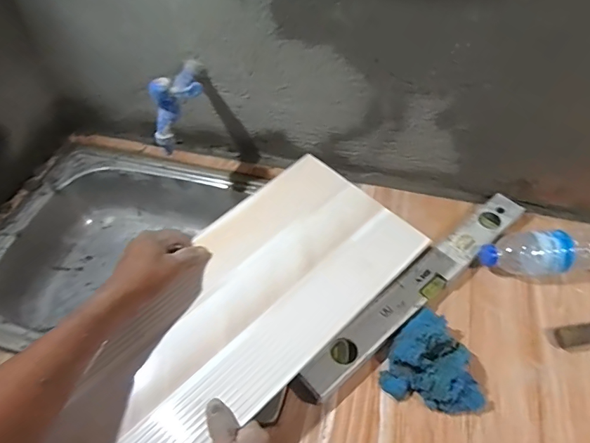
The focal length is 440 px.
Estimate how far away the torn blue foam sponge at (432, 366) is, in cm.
54.0
